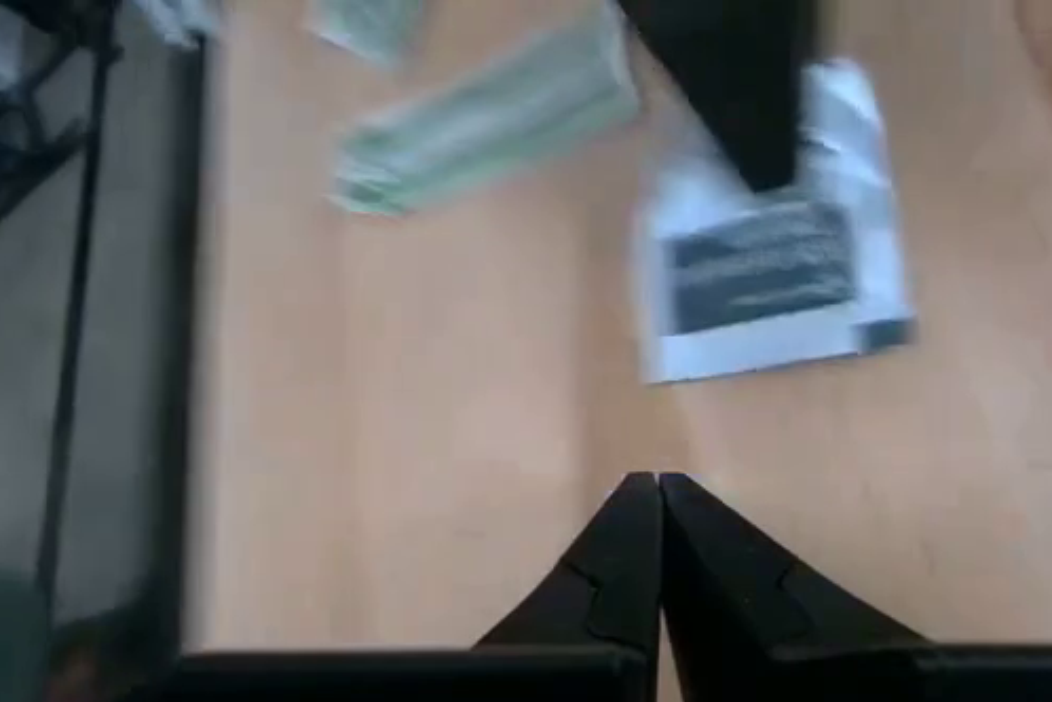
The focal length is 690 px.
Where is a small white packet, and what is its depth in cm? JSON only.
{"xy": [767, 271], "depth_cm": 13.4}
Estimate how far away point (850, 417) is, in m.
0.12
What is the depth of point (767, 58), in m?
0.12
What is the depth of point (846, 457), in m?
0.12
